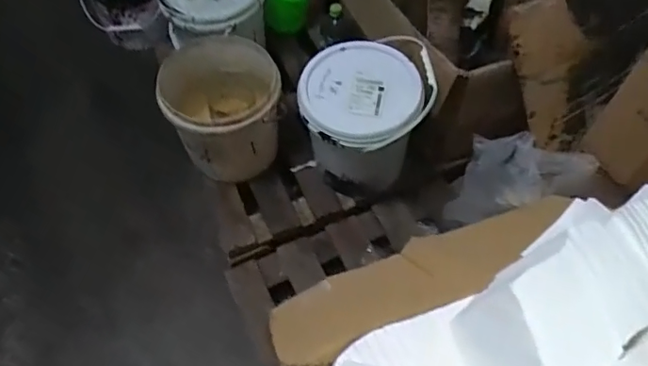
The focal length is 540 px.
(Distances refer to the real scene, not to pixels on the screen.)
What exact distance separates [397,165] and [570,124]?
0.405 m

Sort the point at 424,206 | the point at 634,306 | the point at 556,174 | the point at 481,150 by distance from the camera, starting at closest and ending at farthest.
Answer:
the point at 634,306, the point at 556,174, the point at 481,150, the point at 424,206

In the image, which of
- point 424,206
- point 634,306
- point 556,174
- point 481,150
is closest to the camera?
point 634,306

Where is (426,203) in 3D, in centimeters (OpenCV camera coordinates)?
(25.7, 5.1, 134.8)

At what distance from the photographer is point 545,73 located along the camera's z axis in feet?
3.765

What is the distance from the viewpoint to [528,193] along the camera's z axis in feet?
3.497

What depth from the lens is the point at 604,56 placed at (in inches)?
50.04

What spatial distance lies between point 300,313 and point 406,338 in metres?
0.175

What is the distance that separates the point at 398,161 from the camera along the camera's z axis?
4.370ft

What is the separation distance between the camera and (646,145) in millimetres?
843

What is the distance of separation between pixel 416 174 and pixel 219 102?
1.695 feet

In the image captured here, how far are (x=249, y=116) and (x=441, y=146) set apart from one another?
19.29 inches

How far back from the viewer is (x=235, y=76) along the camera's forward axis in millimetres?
1222

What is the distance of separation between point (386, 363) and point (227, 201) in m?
0.752

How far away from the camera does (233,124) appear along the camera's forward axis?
44.95 inches

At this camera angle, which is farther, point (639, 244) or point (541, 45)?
point (541, 45)

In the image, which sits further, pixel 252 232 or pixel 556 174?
pixel 252 232

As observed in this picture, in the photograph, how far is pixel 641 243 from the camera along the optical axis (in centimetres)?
55.0

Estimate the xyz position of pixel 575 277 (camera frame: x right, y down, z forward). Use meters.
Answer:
(0.245, 0.092, 0.525)

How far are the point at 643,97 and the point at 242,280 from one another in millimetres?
884

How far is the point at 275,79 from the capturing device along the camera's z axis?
1228 mm

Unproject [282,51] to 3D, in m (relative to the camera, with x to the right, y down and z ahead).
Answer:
(-0.127, -0.398, 1.628)
